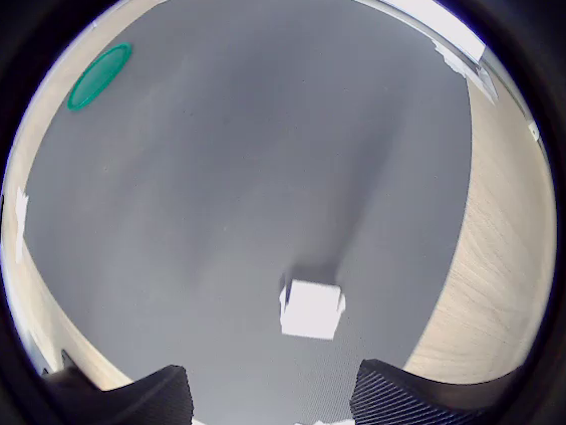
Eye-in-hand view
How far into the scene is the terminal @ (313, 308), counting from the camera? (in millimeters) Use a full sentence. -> The z-distance from the camera to the terminal @ (313, 308) is 125 mm.
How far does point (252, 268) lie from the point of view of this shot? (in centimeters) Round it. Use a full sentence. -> Point (252, 268) appears at a camera distance of 14 cm.
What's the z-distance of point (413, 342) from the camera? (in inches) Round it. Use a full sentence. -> The camera is separated from point (413, 342) by 5 in.
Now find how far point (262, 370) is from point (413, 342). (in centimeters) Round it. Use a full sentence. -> A string stretched from point (413, 342) to point (262, 370) would measure 9 cm.
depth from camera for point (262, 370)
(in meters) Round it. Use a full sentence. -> The distance between the lens and point (262, 370) is 0.13 m.
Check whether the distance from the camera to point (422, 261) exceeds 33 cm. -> no
